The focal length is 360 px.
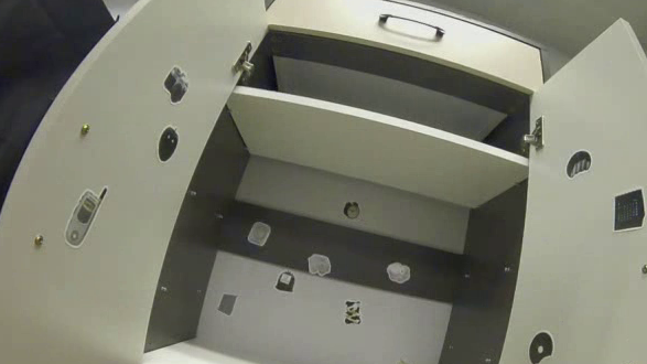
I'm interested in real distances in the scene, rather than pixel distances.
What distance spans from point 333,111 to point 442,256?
0.429 metres

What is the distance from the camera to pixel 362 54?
0.542 m

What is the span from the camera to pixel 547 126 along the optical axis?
0.413 meters

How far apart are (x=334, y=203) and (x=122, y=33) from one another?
1.879ft

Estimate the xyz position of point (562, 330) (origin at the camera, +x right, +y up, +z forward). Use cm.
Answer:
(23.6, -15.9, 26.0)

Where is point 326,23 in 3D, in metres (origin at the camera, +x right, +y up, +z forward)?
(-0.001, 0.299, 0.532)

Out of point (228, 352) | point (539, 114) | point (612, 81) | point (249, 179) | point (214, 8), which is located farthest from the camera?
point (249, 179)

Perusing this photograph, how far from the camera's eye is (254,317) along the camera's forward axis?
0.666m

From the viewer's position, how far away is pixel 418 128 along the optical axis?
445 mm

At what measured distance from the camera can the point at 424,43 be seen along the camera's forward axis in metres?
0.516

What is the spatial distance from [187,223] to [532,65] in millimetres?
644

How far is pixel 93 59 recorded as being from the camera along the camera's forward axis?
20.8 cm

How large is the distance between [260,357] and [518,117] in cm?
72.0

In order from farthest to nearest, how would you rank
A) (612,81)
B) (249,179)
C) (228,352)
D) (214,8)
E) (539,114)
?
1. (249,179)
2. (228,352)
3. (539,114)
4. (214,8)
5. (612,81)

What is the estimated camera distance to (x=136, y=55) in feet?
0.840

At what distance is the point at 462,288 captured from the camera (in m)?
0.620

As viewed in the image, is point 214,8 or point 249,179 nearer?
point 214,8

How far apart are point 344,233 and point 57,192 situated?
574 millimetres

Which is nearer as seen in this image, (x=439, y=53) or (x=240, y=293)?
(x=439, y=53)

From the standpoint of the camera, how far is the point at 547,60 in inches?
20.36

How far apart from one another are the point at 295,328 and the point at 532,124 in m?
0.611

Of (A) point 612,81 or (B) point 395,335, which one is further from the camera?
(B) point 395,335

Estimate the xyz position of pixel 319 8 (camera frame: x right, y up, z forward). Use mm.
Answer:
(-15, 348, 551)
